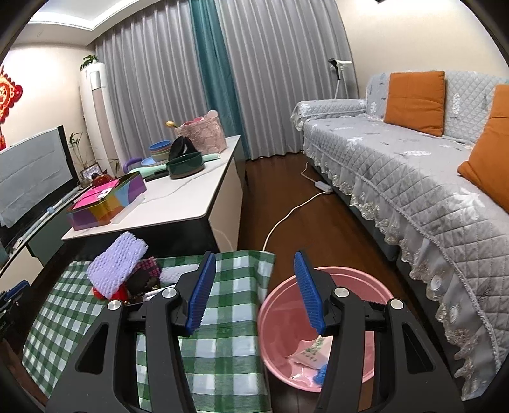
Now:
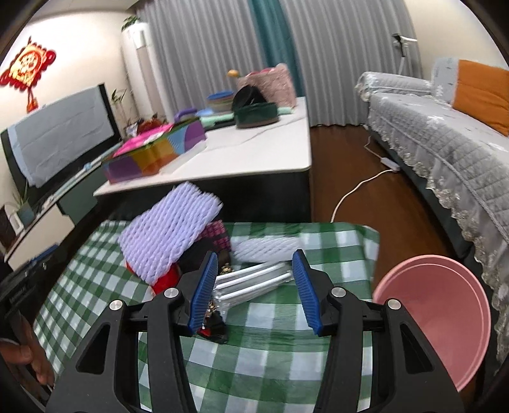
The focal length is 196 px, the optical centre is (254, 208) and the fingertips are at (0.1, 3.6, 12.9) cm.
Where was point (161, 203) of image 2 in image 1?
[111, 247]
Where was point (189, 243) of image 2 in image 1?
[128, 271]
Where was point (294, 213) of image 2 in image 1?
[205, 247]
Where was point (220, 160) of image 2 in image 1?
[153, 210]
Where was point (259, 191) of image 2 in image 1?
[181, 232]
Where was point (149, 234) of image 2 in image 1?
[105, 267]
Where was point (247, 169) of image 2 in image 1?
[169, 219]
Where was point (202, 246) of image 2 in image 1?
[142, 275]
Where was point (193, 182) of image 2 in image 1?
[131, 231]
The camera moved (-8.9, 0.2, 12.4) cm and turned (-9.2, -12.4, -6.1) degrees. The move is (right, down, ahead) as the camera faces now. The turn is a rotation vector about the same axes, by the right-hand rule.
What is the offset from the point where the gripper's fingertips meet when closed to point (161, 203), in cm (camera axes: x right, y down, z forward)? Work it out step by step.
Same point in image 1: (111, 247)
Lens distortion: too large to triangulate
Estimated depth ≈ 25.0 cm
Right of the camera ≈ -12.9 cm
Down from the camera ≈ -0.7 cm
Offset = (right, down, depth) − fingertips = (-12.9, -0.7, 25.0) − (0.1, 3.6, 12.9) = (-13.0, -4.3, 12.1) cm
Between the fingers? no
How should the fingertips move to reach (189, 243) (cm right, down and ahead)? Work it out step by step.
Same point in image 1: (128, 271)
Lens distortion: too large to triangulate
Estimated depth ≈ 21.5 cm
Right of the camera ≈ -7.5 cm
Down from the camera ≈ 4.0 cm
Offset = (right, down, depth) − fingertips = (-7.5, 4.0, 21.5) − (0.1, 3.6, 12.9) = (-7.6, 0.4, 8.6) cm
Between the fingers? no
